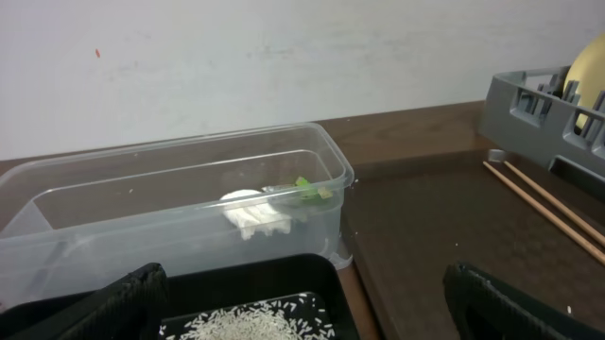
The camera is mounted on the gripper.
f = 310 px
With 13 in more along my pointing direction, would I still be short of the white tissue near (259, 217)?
No.
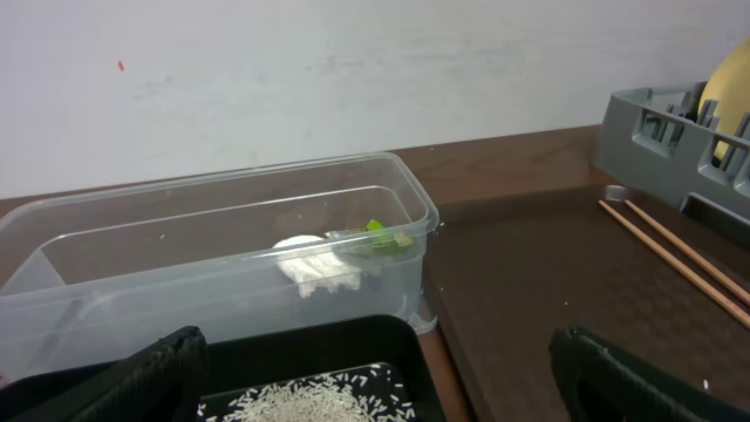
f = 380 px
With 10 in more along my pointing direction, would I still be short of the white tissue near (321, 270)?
No.
